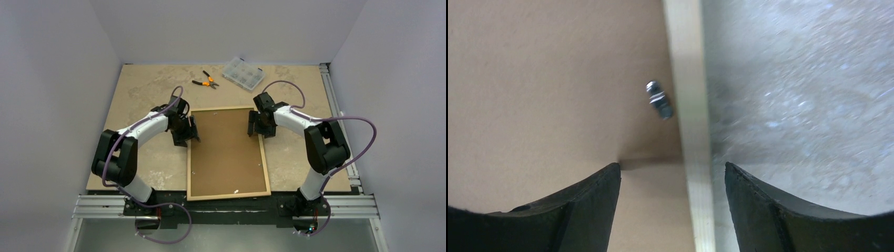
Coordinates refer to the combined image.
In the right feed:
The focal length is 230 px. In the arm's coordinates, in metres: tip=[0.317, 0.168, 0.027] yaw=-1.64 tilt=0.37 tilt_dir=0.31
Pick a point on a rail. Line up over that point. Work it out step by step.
Rail: pixel (687, 78)
Spot straight below the gripper: (672, 158)
Offset right in the picture ≈ 0.009 m
Offset up in the picture ≈ 0.057 m
Picture right, in the arm's axes = (cos(yaw), sin(yaw)) = (cos(-1.64), sin(-1.64)) = (-0.069, -0.998)
Picture up, in the arm's axes = (-sin(yaw), cos(yaw)) = (0.998, -0.069)
Move = offset right × picture right + offset up × picture up = 0.009 × (-0.069, -0.998) + 0.057 × (0.998, -0.069) = (0.056, -0.013) m
Goal = tip + move = (0.317, 0.168) + (0.056, -0.013) = (0.373, 0.155) m
Length of the move = √(0.056² + (-0.013)²) = 0.057 m
Lined up to begin with (within 0.02 m)? 0.057 ≥ 0.02, so no
